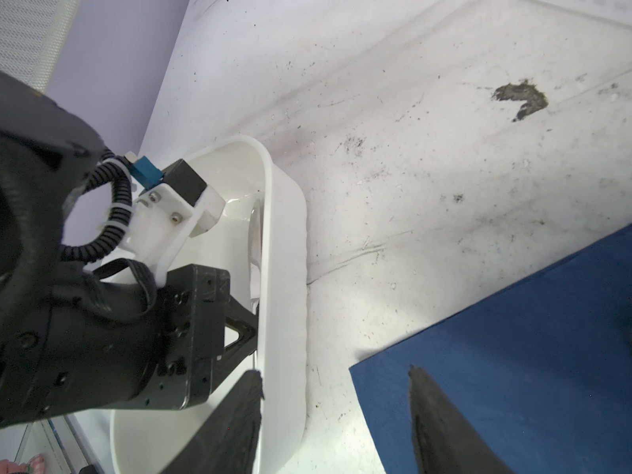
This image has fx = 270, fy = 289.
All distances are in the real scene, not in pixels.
Query: Can you estimate how far the spot at 131,199 is from the spot at 493,194? Use a full sentence.
Result: Going straight from the spot at 493,194 to the spot at 131,199 covers 23.1 cm.
Query: Give the range difference of the spot at 332,433 relative to the spot at 493,194. Use a full sentence.
Result: The spot at 332,433 sits deeper in the scene than the spot at 493,194, by 2.8 cm.
Query: Can you tell how far the spot at 131,199 is from the camera? Use a full sentence.
Result: The spot at 131,199 lies at roughly 17.4 cm from the camera.
Query: Can you tell how far the spot at 489,213 is from the camera? Use a full sentence.
Result: The spot at 489,213 is at a depth of 16.5 cm.
